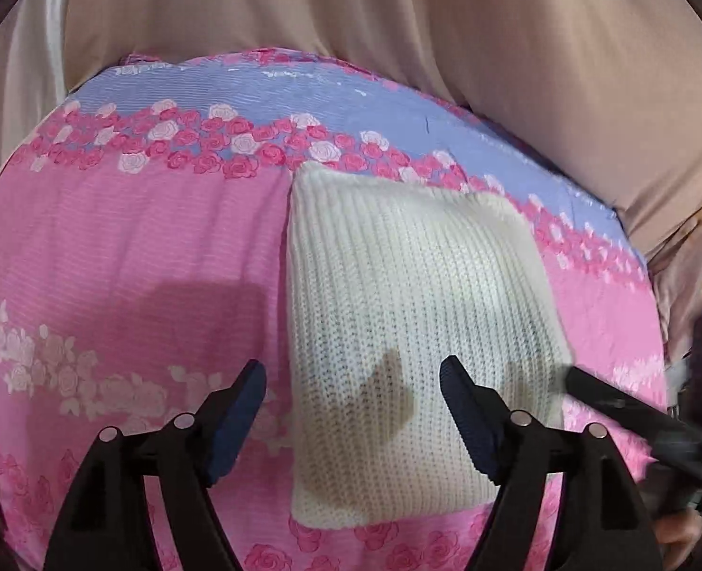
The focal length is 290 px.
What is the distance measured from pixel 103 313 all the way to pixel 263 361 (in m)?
0.14

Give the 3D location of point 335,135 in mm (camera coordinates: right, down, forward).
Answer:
(-19, -187, 332)

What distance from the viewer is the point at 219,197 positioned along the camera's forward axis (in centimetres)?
24.2

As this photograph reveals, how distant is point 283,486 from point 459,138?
1.747 feet

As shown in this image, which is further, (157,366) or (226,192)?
(226,192)

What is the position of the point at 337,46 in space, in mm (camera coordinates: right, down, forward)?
(-27, -473, 436)

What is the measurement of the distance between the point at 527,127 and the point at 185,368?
676 mm

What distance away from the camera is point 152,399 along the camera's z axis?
0.508 feet

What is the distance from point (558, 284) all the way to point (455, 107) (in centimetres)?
42.6

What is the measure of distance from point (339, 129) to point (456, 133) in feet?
0.77

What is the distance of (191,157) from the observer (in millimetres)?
254

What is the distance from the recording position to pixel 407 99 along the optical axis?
463 millimetres

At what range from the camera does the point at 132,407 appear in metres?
0.15

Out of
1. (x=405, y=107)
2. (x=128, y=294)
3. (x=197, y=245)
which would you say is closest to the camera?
(x=128, y=294)

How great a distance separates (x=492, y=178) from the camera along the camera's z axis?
0.41 meters

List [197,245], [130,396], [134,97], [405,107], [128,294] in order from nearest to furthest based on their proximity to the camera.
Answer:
[130,396]
[128,294]
[197,245]
[134,97]
[405,107]

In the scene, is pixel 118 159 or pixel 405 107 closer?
pixel 118 159

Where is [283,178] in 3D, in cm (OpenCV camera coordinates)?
(-6.7, -10.7, 27.4)

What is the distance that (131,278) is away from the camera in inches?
7.25

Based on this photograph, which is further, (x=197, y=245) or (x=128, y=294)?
(x=197, y=245)

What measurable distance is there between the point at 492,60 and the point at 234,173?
0.47 metres

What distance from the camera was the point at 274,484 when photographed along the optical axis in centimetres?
15.8

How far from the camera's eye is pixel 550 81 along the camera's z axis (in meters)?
0.32
